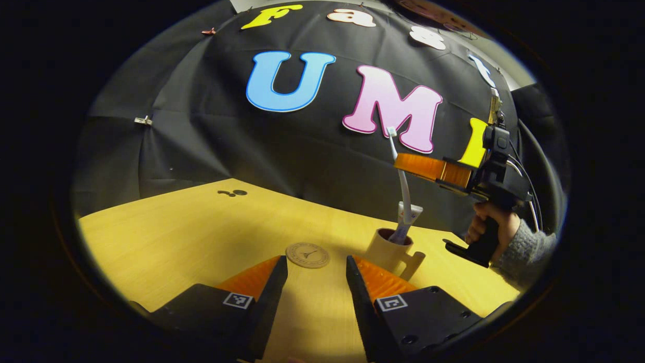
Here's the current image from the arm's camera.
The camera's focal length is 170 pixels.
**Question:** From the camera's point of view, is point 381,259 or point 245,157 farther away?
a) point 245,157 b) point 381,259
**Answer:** a

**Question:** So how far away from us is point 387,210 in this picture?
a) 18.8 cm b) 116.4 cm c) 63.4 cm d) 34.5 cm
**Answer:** c

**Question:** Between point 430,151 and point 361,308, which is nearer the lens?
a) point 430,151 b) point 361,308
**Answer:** b

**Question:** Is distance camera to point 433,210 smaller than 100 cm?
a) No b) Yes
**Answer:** b

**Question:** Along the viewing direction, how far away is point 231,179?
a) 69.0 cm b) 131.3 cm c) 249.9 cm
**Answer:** a

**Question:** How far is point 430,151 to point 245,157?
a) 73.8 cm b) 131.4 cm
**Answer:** a

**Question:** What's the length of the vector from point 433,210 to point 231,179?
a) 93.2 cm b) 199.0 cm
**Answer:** a

